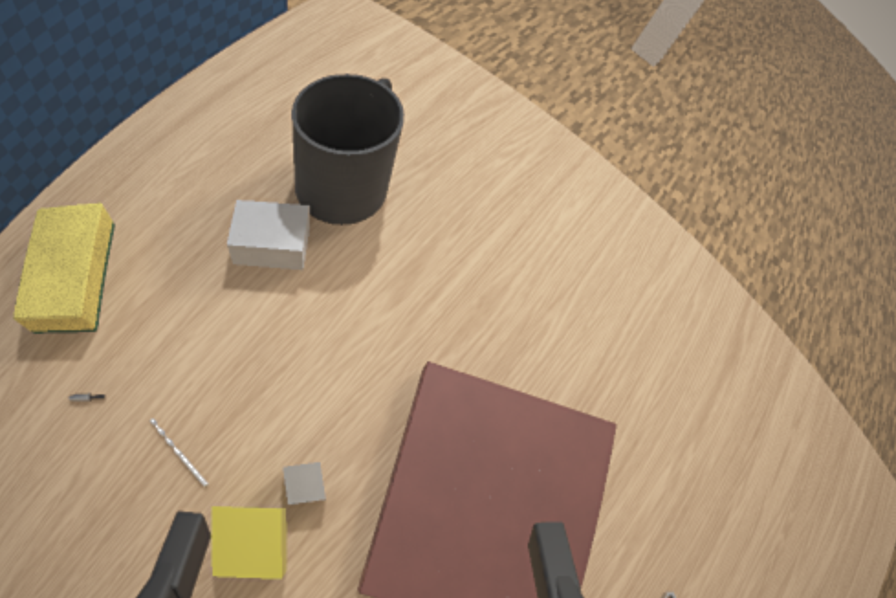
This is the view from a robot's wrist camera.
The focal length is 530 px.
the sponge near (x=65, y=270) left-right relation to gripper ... left
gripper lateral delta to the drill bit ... left by 16.7 centimeters
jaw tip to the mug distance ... 41.1 centimeters
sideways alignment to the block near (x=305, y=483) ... left by 6.4 centimeters
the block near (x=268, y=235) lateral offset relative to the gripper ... left by 10.4 centimeters
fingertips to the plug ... 35.4 centimeters
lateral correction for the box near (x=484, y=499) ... right
